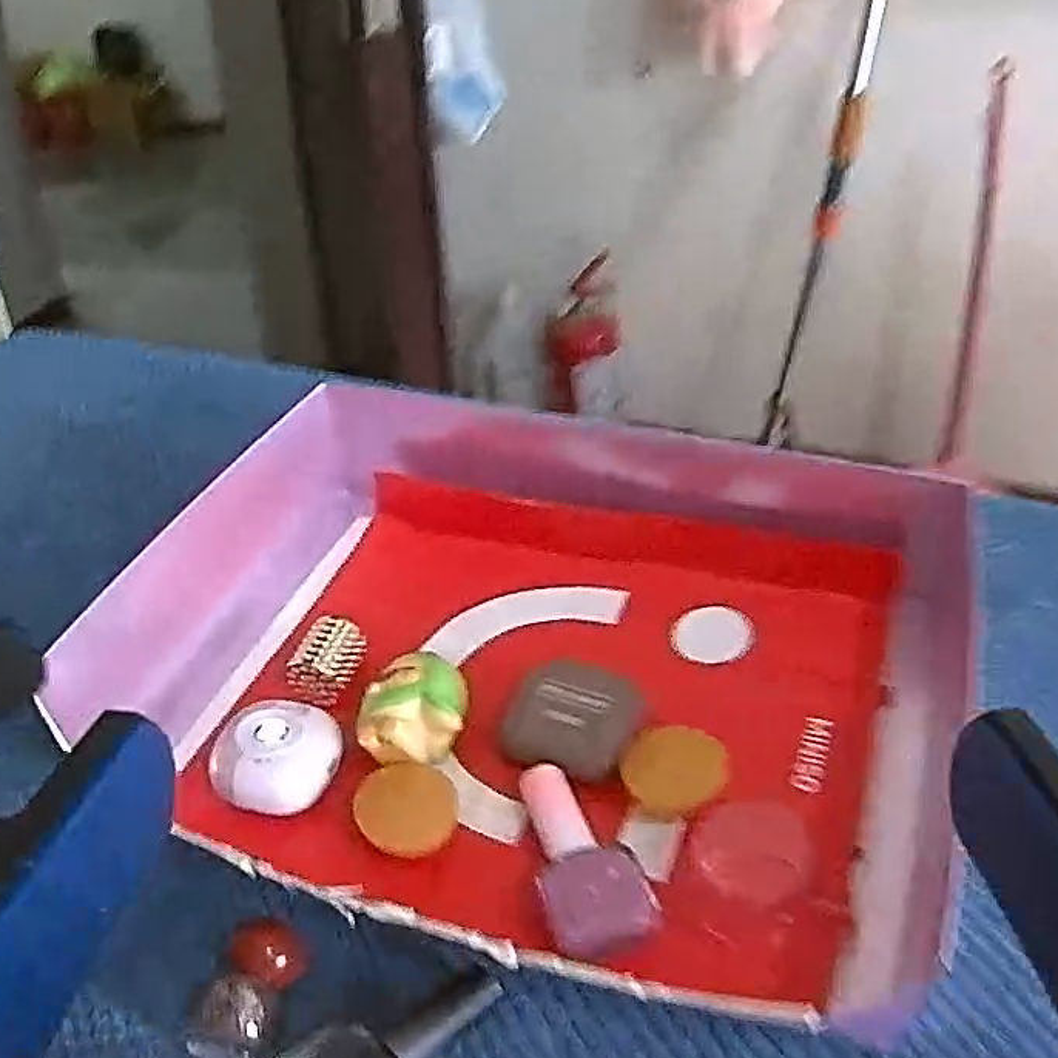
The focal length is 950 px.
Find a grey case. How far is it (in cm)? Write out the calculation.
Location: (569, 716)
Opposite edges: (509, 703), (635, 735)
Size in the image = sqrt((635 - 509)^2 + (735 - 703)^2) = 130 px
True size ≈ 4.7 cm
Distance = focal length * true size / size in the image = 950 * 4.7 / 130 = 34.3 cm
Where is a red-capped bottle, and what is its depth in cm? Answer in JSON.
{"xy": [250, 990], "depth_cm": 23.6}
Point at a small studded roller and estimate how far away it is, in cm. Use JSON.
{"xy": [330, 654], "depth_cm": 37.0}
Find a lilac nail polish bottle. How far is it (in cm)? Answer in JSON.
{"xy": [582, 867], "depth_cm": 27.1}
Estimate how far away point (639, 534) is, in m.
0.41
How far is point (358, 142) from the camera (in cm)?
86.0
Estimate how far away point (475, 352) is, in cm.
167.4
